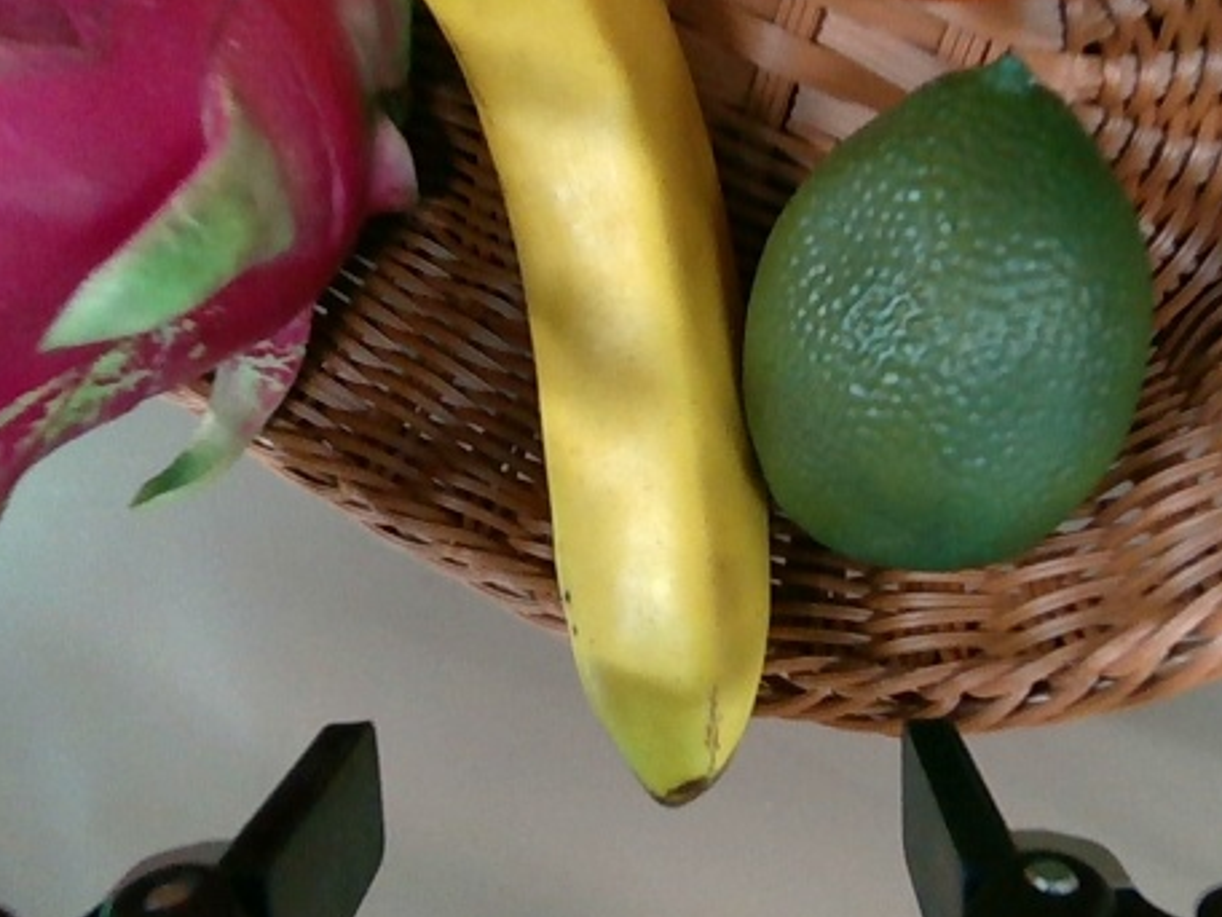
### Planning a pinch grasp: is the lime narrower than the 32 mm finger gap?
No

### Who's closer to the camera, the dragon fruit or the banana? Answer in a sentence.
It's the dragon fruit.

